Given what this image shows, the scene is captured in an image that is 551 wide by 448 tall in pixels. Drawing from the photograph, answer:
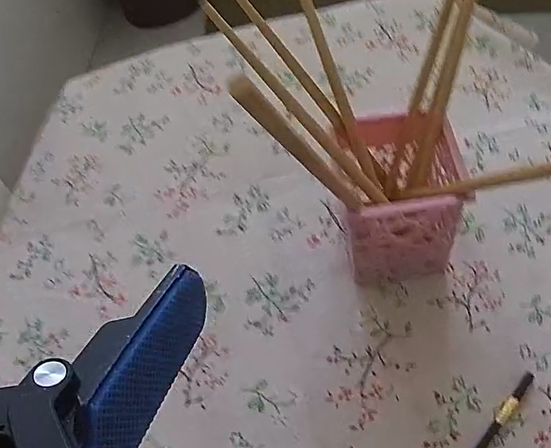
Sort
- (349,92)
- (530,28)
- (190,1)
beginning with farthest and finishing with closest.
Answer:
(190,1), (530,28), (349,92)

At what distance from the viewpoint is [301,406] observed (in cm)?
31.7

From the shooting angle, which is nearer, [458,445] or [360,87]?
[458,445]

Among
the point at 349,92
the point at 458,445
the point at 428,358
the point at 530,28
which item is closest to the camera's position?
the point at 458,445

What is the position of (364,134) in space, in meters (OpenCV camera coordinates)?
(0.058, -0.058, 0.313)

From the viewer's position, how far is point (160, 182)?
43.0cm

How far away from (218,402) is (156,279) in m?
0.11

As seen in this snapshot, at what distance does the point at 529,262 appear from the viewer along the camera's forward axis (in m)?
0.34

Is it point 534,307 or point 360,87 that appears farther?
point 360,87

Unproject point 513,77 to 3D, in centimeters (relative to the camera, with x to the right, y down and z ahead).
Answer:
(23.6, -14.4, 43.5)

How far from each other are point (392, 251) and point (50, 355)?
0.28 meters

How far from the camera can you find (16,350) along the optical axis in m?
0.36

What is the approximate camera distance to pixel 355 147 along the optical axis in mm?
303

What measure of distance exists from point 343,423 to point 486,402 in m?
0.10

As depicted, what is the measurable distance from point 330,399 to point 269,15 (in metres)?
0.83

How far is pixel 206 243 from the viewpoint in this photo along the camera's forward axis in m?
0.39

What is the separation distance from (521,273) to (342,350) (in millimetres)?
145

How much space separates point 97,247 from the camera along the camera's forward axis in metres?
0.41

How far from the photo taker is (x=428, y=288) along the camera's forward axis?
34.3cm

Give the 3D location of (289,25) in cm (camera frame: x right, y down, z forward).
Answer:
(1.0, -20.7, 49.3)

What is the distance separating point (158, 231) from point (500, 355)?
0.914 feet

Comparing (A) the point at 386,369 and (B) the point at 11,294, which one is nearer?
(A) the point at 386,369

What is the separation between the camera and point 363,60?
18.06 inches
